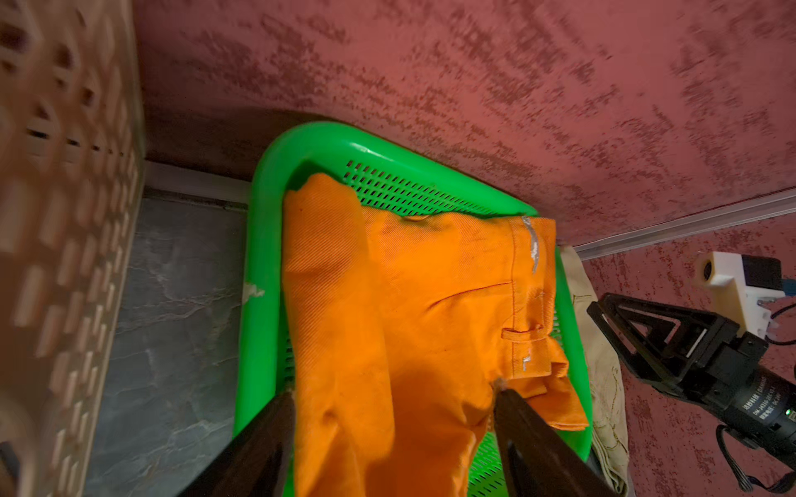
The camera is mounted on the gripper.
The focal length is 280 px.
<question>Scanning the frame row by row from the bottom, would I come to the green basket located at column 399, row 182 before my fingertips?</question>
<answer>No.</answer>
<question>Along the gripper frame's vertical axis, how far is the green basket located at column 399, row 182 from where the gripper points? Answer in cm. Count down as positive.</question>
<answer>-2.3</answer>
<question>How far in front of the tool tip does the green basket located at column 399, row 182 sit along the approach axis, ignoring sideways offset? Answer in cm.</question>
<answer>18.4</answer>
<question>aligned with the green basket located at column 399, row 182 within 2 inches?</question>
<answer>Yes.</answer>
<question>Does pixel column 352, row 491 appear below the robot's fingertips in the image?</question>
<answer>Yes.</answer>
